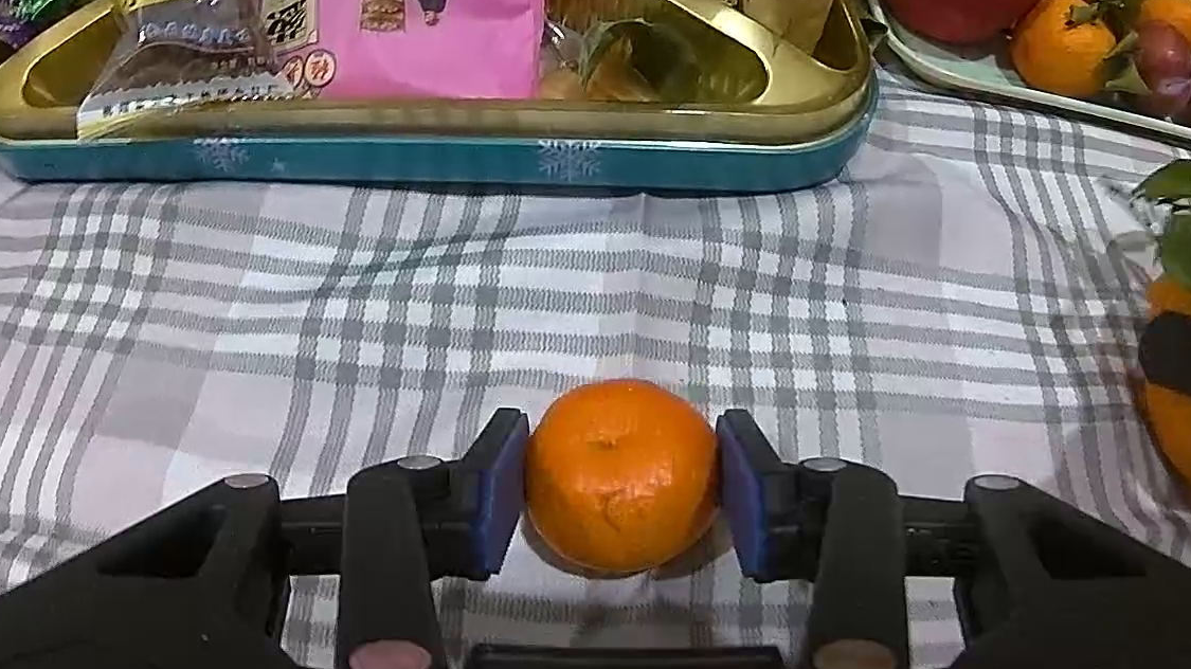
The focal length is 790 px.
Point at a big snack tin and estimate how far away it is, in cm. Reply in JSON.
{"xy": [420, 164], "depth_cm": 20.7}
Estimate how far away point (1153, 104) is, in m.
0.251
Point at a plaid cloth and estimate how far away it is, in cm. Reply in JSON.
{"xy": [367, 318], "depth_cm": 18.9}
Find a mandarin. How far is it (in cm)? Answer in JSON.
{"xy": [621, 476], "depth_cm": 13.2}
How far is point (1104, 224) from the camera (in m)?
0.232
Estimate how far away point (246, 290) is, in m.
0.191
